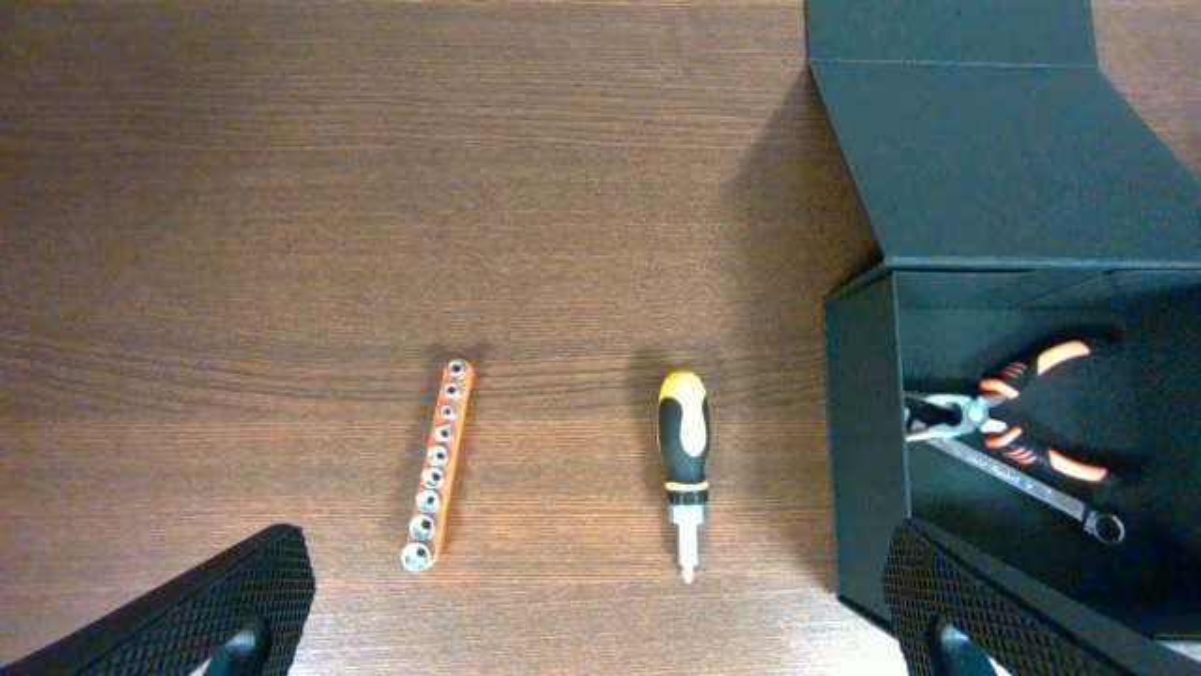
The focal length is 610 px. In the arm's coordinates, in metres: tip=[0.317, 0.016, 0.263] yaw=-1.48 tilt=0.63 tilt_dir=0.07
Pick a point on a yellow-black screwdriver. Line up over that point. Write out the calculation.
Yellow-black screwdriver: pixel (682, 395)
Where the gripper would land: (590, 476)
Gap right in the image ≈ 0.051 m
Gap up in the image ≈ 0.047 m
Image right, in the arm's axes = (cos(yaw), sin(yaw)) = (cos(-1.48), sin(-1.48)) = (0.091, -0.996)
Image up, in the arm's axes = (-sin(yaw), cos(yaw)) = (0.996, 0.091)
Move = gap right * image right + gap up * image up = 0.051 * (0.091, -0.996) + 0.047 * (0.996, 0.091) = (0.051, -0.047) m
Goal = tip + move = (0.317, 0.016) + (0.051, -0.047) = (0.368, -0.031) m
Length of the move = sqrt(0.051^2 + (-0.047)^2) = 0.069 m
Lined up already (within 0.02 m)? 0.069 >= 0.02, so no
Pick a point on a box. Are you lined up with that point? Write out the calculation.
Box: pixel (1033, 198)
Where the gripper would land: (590, 476)
Gap right in the image ≈ 0.244 m
Gap up in the image ≈ 0.157 m
Image right, in the arm's axes = (cos(yaw), sin(yaw)) = (cos(-1.48), sin(-1.48)) = (0.091, -0.996)
Image up, in the arm's axes = (-sin(yaw), cos(yaw)) = (0.996, 0.091)
Move = gap right * image right + gap up * image up = 0.244 * (0.091, -0.996) + 0.157 * (0.996, 0.091) = (0.179, -0.229) m
Goal = tip + move = (0.317, 0.016) + (0.179, -0.229) = (0.496, -0.213) m
Length of the move = sqrt(0.179^2 + (-0.229)^2) = 0.291 m
Lined up (within 0.02 m)? 0.291 >= 0.02, so no
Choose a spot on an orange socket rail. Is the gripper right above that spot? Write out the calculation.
Orange socket rail: pixel (443, 449)
Where the gripper would land: (590, 476)
Gap right in the image ≈ -0.084 m
Gap up in the image ≈ 0.015 m
Image right, in the arm's axes = (cos(yaw), sin(yaw)) = (cos(-1.48), sin(-1.48)) = (0.091, -0.996)
Image up, in the arm's axes = (-sin(yaw), cos(yaw)) = (0.996, 0.091)
Move = gap right * image right + gap up * image up = -0.084 * (0.091, -0.996) + 0.015 * (0.996, 0.091) = (0.007, 0.085) m
Goal = tip + move = (0.317, 0.016) + (0.007, 0.085) = (0.324, 0.101) m
Length of the move = sqrt(0.007^2 + 0.085^2) = 0.085 m
Lined up (within 0.02 m)? 0.085 >= 0.02, so no
